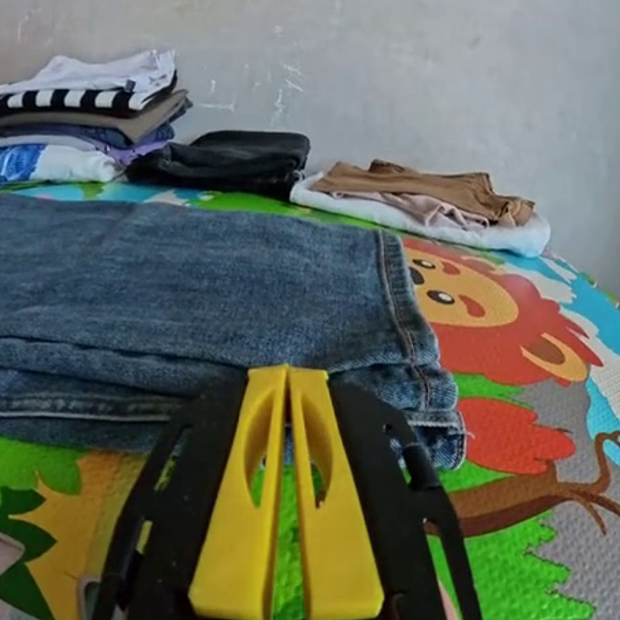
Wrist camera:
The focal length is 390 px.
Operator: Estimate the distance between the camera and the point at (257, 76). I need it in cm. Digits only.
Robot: 105.8
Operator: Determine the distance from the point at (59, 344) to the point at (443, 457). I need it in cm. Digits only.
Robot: 26.4
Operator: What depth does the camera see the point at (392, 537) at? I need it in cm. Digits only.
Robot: 6.4
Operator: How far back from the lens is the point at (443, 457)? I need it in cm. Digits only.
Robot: 21.9
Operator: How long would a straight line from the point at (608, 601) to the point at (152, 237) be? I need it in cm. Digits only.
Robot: 50.1
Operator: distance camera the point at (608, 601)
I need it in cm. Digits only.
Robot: 14.9
